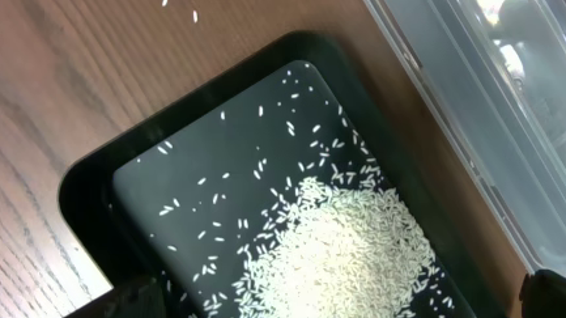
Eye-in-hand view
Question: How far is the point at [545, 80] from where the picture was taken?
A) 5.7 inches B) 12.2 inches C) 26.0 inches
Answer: B) 12.2 inches

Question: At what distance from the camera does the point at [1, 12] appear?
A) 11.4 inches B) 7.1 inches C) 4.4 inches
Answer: A) 11.4 inches

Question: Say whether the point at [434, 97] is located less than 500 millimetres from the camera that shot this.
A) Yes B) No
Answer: A) Yes

